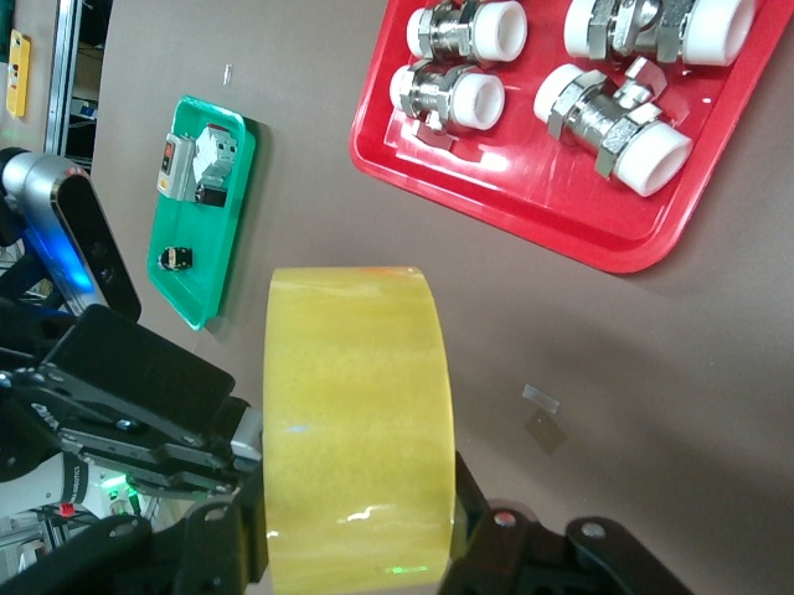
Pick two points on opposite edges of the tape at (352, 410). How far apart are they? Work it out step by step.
Actual span ≈ 4.9 cm
Opposite edges: (264, 432), (452, 430)
Span in pixels = sqrt((452 - 264)^2 + (432 - 430)^2) = 188 px
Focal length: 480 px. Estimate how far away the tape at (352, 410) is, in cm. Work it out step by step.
Depth = focal length * actual span / span in pixels = 480 * 4.9 / 188 = 12.5 cm
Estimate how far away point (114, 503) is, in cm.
87.4
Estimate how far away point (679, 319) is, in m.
0.308
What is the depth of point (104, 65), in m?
1.194
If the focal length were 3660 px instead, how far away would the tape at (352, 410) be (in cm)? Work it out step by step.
Depth = focal length * actual span / span in pixels = 3660 * 4.9 / 188 = 95.4 cm
